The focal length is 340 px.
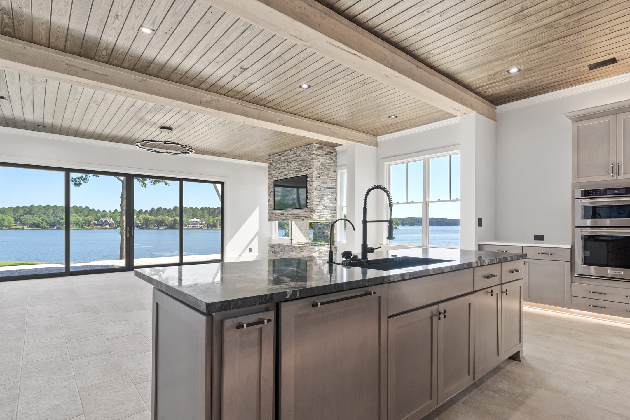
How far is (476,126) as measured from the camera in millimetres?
4671

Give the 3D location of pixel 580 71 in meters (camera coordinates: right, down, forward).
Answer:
(3.04, -1.59, 3.81)

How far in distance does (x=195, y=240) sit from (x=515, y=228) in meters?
6.99

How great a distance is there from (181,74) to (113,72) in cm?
68

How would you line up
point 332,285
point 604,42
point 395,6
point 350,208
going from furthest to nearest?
1. point 350,208
2. point 604,42
3. point 395,6
4. point 332,285

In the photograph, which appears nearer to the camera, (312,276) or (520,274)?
(312,276)

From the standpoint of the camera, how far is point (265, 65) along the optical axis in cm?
369

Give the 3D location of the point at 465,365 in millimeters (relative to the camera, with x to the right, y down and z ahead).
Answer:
(944, 974, 2069)

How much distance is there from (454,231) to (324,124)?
2.85m

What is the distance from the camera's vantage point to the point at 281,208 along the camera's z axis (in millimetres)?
8027

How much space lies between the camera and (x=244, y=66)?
3730 mm

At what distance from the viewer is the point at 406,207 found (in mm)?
6281

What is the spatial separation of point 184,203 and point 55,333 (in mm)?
5207

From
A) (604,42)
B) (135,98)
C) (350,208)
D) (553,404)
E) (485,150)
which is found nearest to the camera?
(553,404)

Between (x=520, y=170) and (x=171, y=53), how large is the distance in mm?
4705

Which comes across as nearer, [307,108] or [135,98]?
[135,98]

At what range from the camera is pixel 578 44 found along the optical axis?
3.23 m

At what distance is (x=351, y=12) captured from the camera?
2810 millimetres

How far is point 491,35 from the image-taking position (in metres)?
3.08

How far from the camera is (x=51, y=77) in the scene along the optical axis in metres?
3.49

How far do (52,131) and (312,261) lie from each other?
22.2 feet

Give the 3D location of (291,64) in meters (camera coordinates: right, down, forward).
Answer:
(-0.25, -1.55, 3.68)

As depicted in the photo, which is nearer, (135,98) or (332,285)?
(332,285)
